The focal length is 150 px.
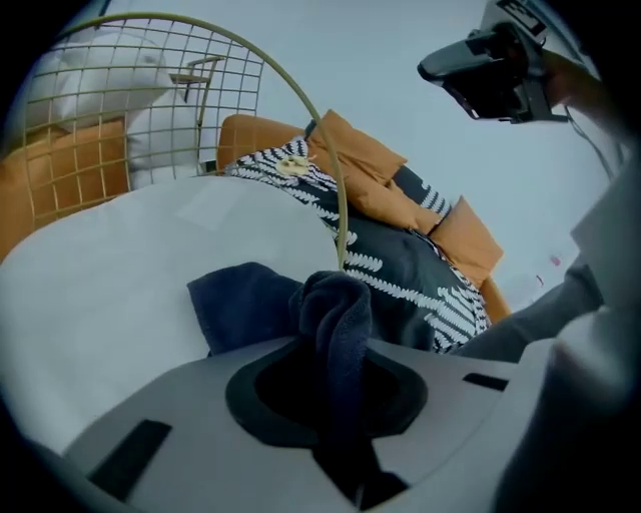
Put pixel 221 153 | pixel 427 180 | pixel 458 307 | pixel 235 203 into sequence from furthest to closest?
pixel 427 180, pixel 458 307, pixel 221 153, pixel 235 203

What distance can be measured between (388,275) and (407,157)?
2.578 feet

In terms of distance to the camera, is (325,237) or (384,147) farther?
(384,147)

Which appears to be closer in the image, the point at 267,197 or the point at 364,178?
the point at 267,197

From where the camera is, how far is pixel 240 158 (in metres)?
0.47

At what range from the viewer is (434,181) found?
770mm

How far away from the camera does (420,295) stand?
0.49m

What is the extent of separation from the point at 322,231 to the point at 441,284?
625 mm

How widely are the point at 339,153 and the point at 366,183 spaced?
36.5 centimetres

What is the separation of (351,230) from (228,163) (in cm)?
52.3

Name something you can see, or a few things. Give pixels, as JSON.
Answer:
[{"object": "dark cloth", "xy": [239, 300]}]

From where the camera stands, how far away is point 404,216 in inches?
22.85

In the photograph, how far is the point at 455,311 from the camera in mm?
498

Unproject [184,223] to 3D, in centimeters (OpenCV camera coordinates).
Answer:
(-15.3, -3.9, 13.6)

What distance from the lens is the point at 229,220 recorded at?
0.17 metres

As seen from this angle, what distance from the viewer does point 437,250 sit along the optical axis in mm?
785

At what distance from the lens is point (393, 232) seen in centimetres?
60.6

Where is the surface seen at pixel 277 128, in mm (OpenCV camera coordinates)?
(-194, -599, 559)
